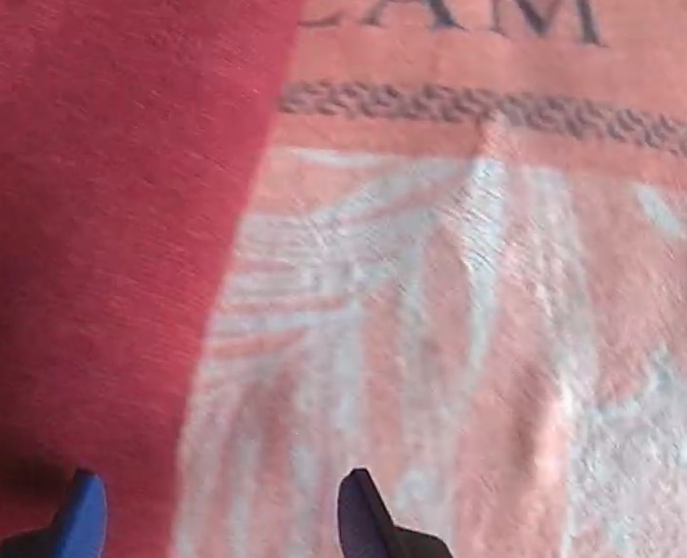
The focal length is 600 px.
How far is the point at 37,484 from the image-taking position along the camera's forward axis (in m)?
0.130

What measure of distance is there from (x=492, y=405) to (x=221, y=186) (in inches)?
3.70

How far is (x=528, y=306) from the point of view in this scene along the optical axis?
16.0 centimetres

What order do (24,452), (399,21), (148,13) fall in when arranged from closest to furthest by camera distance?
(24,452), (148,13), (399,21)

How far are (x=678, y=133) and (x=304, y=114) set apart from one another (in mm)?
124

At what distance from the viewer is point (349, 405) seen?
6.27 inches

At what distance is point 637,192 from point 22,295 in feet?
0.578

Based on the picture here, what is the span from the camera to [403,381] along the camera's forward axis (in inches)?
6.27

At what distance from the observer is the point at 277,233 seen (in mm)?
178

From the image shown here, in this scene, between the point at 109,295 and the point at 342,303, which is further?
the point at 342,303

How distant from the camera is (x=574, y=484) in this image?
5.63 inches

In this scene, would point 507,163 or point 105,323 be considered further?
point 507,163

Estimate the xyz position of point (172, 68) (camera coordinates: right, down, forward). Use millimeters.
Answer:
(-45, -60, 155)

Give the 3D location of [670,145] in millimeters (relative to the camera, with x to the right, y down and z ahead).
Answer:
(105, -44, 165)

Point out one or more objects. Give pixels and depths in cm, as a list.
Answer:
- dark red sweater (65, 171): 14.4 cm
- pink blanket (558, 307): 15.8 cm

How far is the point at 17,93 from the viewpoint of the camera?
0.477 feet

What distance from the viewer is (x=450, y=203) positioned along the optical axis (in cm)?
17.2

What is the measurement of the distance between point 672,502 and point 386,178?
124 mm
